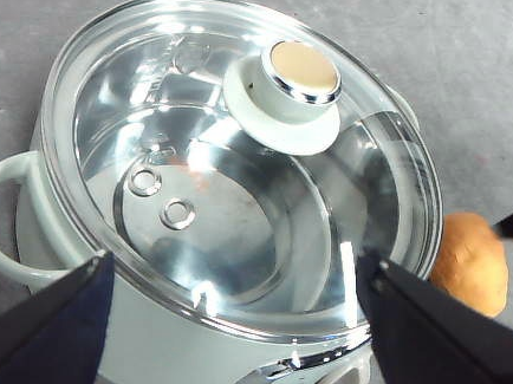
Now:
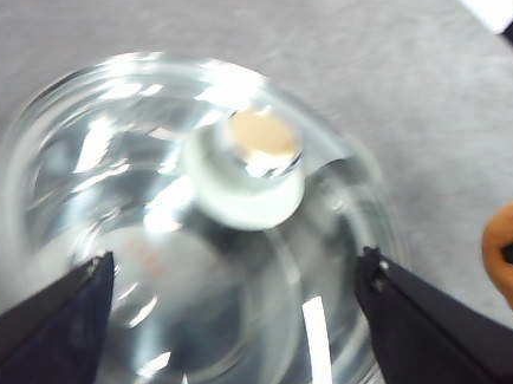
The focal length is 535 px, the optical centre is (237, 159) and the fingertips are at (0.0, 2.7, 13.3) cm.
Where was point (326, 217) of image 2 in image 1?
[363, 160]
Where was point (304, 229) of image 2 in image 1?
[340, 171]
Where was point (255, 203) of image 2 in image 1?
[295, 132]
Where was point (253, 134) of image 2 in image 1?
[294, 68]
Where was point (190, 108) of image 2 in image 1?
[232, 49]
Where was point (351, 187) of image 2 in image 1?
[389, 134]
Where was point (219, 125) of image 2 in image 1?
[261, 56]
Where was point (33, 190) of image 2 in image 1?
[83, 117]
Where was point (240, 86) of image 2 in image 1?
[282, 27]
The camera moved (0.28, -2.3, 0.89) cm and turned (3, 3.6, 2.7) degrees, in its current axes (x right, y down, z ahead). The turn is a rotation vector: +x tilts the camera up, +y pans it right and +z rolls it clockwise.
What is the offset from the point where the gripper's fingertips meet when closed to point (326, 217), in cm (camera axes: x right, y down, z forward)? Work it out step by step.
Match in image 1: (363, 160)
Lens distortion: small
Corrected for the turn = (363, 160) rotated by (-3, -3.6, -2.7) degrees = (329, 183)
Parallax in y = 183 - 217 = -34 px
Pixels from centre = 183 - 159 = 24 px
Depth = (focal length · move down - pixels from centre · move ahead) / parallax = (535 · (-2.3) - 24 · 0.89) / (-34) = (-1230.5 - 21.36) / (-34) = -1251.86 / (-34) = 36.8 cm
Right of the camera = (x - centre x) · depth / focal length = (326 - 237) · 36.8 / 535 = 6.1 cm
Down from the camera = (y - centre y) · depth / focal length = (217 - 159) · 36.8 / 535 = 4.0 cm
Offset = (right, down, depth) - fingertips = (6.1, 4.0, 36.8) - (0.0, 2.7, 13.3) = (6.1, 1.3, 23.5) cm
Would closing now pinch that exact spot? no
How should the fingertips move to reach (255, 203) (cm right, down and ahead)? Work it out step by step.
Match in image 1: (295, 132)
Lens distortion: small
Corrected for the turn = (295, 132) rotated by (-3, -3.6, -2.7) degrees = (260, 158)
Parallax in y = 158 - 203 = -45 px
Pixels from centre = 158 - 159 = -1 px
Depth = (focal length · move down - pixels from centre · move ahead) / parallax = (535 · (-2.3) - (-1) · 0.89) / (-45) = (-1230.5 - (-0.89)) / (-45) = -1229.61 / (-45) = 27.3 cm
Right of the camera = (x - centre x) · depth / focal length = (255 - 237) · 27.3 / 535 = 0.9 cm
Down from the camera = (y - centre y) · depth / focal length = (203 - 159) · 27.3 / 535 = 2.2 cm
Offset = (right, down, depth) - fingertips = (0.9, 2.2, 27.3) - (0.0, 2.7, 13.3) = (0.9, -0.5, 14.0) cm
Would closing now pinch that exact spot? no
